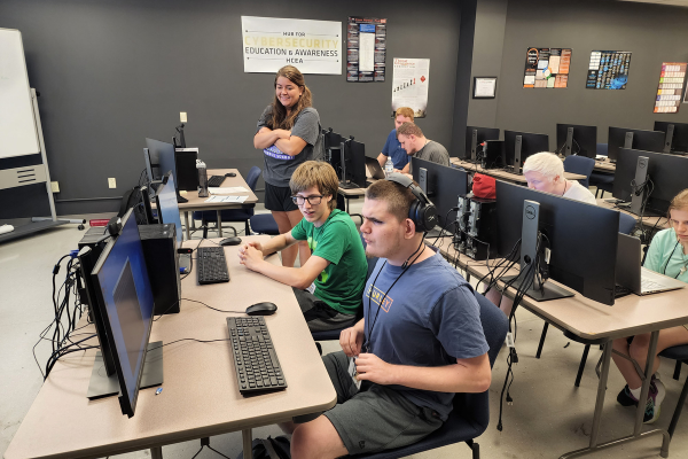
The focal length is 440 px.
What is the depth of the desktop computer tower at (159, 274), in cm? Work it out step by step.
Endpoints: (156, 224), (167, 313)
Physical span ≈ 31.8 cm
Span in the image = √((167 − 156)² + (313 − 224)²) = 90 px
Distance = focal length × physical span / span in the image = 440 × 31.8 / 90 = 155.5 cm
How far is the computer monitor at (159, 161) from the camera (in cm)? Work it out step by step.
Endpoints: (155, 139), (155, 180)
Physical span ≈ 30.7 cm
Span in the image = 180 − 139 = 41 px
Distance = focal length × physical span / span in the image = 440 × 30.7 / 41 = 329.5 cm
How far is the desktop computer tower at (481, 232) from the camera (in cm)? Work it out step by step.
Endpoints: (481, 198), (481, 260)
Physical span ≈ 29.8 cm
Span in the image = 260 − 198 = 62 px
Distance = focal length × physical span / span in the image = 440 × 29.8 / 62 = 211.5 cm
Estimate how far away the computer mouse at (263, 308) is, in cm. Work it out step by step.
Endpoints: (246, 308), (277, 308)
Physical span ≈ 11.2 cm
Span in the image = 277 − 246 = 31 px
Distance = focal length × physical span / span in the image = 440 × 11.2 / 31 = 159.0 cm
